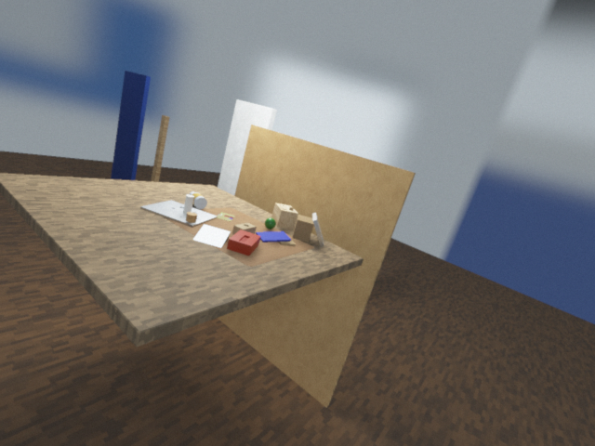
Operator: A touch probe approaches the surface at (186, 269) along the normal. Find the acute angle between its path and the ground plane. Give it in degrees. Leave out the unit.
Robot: 90
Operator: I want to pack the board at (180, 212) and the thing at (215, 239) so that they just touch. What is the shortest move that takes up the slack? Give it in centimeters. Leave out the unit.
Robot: 4
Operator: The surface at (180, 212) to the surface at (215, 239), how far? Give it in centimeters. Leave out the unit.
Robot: 23
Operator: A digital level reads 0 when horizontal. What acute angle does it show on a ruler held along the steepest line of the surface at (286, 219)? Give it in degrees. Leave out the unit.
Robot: 90
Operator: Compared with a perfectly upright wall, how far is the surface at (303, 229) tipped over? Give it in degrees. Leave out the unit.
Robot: 0
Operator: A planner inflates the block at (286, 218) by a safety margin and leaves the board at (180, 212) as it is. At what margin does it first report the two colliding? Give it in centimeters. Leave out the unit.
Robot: 24
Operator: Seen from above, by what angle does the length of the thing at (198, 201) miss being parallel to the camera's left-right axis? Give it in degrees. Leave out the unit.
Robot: 53
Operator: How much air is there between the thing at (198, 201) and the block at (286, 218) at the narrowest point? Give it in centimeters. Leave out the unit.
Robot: 27
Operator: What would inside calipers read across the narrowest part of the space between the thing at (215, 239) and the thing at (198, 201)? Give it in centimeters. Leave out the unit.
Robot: 23
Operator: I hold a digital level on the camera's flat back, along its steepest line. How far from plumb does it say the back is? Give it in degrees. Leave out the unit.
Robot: 15
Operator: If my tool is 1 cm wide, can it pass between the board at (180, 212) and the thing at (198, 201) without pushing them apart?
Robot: Yes.
